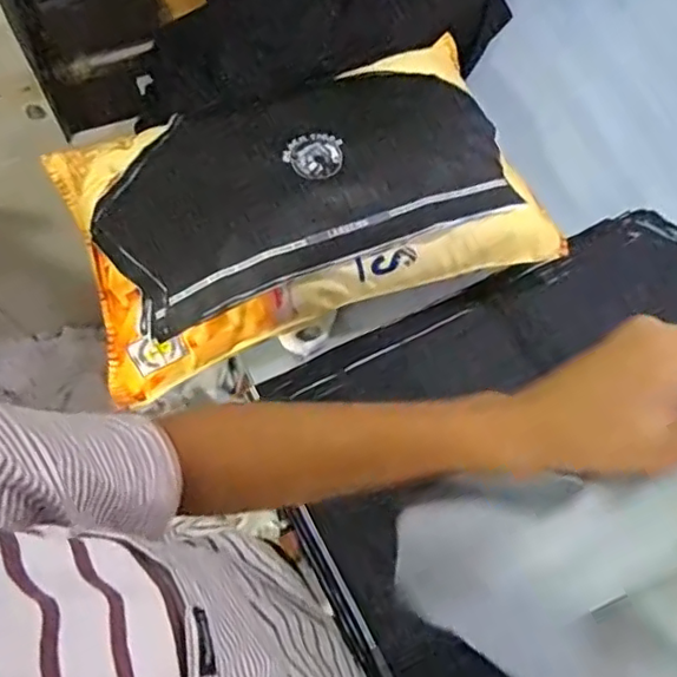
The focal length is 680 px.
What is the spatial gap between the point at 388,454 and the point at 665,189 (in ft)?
2.836

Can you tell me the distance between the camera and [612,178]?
1.019 m

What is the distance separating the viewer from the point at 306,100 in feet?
2.385

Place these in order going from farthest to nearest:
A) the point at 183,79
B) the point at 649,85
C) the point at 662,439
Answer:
the point at 649,85, the point at 183,79, the point at 662,439

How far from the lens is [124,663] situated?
0.735ft

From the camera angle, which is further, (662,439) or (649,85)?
(649,85)

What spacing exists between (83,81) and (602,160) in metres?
0.766

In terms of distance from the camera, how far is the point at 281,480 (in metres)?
0.374

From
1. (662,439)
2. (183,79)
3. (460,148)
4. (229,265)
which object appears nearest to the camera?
(662,439)

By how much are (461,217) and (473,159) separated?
0.070 m

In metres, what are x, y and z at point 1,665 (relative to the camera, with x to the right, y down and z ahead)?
(-0.097, 0.094, 0.194)

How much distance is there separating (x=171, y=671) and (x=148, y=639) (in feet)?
0.045

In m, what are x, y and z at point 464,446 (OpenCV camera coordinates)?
(0.060, 0.052, 0.324)

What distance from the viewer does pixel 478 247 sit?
72.7cm

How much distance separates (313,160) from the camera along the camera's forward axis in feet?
2.309

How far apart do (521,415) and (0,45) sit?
0.785 m

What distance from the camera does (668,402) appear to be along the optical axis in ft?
0.949

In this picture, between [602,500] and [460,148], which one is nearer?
[602,500]

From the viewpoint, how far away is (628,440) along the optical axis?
0.296 m

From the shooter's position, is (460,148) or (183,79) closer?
(460,148)

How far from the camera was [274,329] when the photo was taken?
713 mm

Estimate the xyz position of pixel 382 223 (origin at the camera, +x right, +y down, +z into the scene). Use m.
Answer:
(0.045, -0.117, 0.690)

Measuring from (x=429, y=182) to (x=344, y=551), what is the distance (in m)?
0.384
